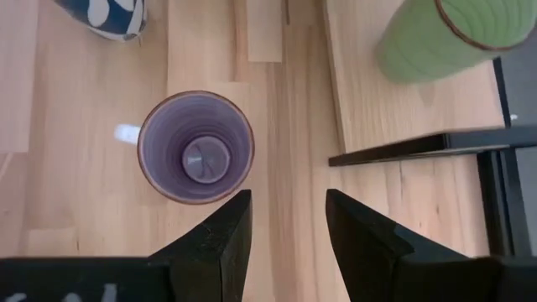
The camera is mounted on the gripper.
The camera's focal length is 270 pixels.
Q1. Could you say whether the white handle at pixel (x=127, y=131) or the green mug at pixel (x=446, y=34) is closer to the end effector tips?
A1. The green mug.

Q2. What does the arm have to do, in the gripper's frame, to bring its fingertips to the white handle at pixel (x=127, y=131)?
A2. In gripper coordinates, the offset from the fingertips to the white handle at pixel (x=127, y=131) is 0.163 metres to the left, 0.026 metres down and 0.189 metres forward.

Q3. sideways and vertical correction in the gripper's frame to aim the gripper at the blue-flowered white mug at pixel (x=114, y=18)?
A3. The gripper should go 0.155 metres to the left and 0.086 metres up.

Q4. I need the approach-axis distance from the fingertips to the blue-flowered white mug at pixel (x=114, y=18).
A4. Roughly 0.186 metres.

